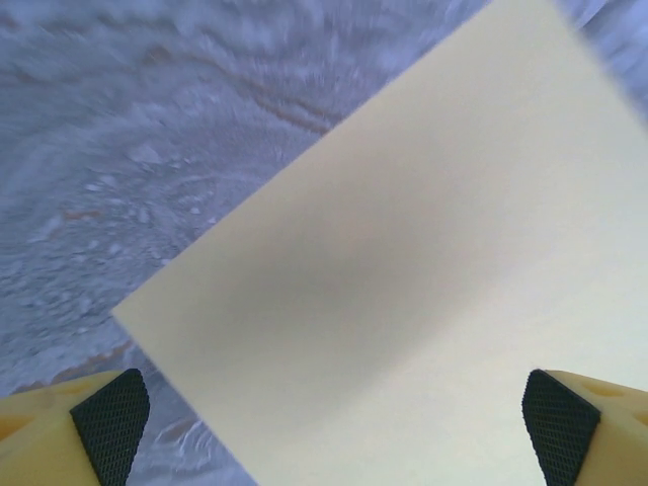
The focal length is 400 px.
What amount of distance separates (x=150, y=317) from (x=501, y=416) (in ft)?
0.434

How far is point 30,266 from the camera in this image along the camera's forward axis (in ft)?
0.457

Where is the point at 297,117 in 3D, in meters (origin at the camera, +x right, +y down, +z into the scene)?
(-0.011, -0.044, 0.138)

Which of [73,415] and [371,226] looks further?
[371,226]

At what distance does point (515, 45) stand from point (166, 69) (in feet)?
0.401

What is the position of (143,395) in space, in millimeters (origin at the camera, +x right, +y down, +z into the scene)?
(-44, 36, 92)

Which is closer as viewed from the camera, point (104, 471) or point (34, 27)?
point (104, 471)

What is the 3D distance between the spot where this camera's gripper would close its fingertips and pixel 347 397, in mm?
55

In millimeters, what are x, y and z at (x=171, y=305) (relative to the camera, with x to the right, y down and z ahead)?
(-56, 22, 141)

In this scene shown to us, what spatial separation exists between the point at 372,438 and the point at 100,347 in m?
0.103

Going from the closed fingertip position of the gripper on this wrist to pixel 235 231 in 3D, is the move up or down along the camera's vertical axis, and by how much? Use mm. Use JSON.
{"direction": "up", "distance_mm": 39}

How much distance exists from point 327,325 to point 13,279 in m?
0.113

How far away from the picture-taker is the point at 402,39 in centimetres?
13.7

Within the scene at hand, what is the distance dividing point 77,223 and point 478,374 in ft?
0.502

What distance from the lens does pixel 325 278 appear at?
0.463 ft

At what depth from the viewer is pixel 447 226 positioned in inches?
5.54

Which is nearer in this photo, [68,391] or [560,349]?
[68,391]

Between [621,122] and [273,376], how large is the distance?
0.504 feet

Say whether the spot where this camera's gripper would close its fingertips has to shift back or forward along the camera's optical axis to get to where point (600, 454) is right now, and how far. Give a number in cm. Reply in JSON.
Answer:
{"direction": "back", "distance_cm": 2.5}

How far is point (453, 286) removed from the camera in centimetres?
14.2

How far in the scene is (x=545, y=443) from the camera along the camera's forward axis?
0.276 feet

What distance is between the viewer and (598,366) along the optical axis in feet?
0.473

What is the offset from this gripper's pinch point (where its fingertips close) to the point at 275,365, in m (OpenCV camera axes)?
(-0.020, 0.008, 0.049)

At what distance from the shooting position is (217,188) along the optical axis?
13.9 centimetres

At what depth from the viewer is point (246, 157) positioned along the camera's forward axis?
0.139m
